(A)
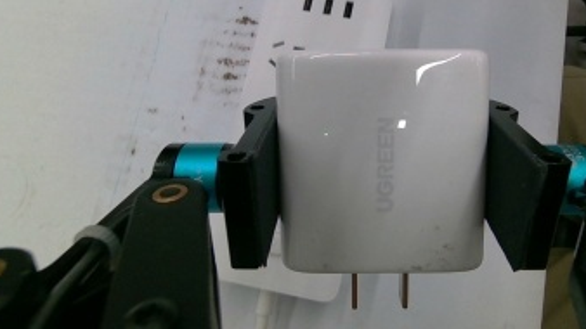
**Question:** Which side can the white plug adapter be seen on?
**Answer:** right

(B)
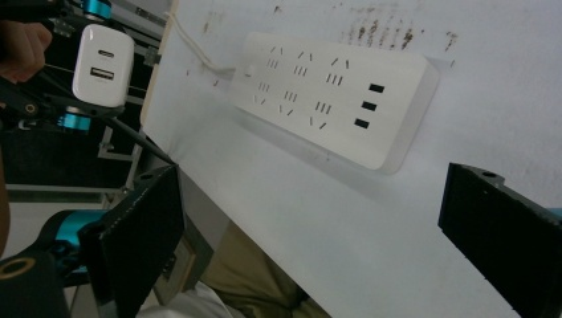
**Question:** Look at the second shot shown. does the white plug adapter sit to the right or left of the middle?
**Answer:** left

